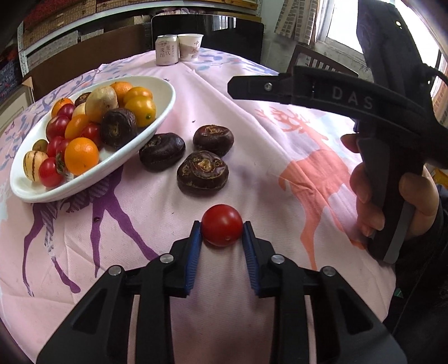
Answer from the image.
> Would a person facing the camera see the red cherry tomato located at (91, 132) to the right of the paper cup?
Yes
> Would the lens need a longer focus distance for the paper cup than for the red cherry tomato located at (91, 132)?
Yes
> Putting the paper cup into the spot the red cherry tomato located at (91, 132) currently occupies means moving it which way in the image, right or left?
Left
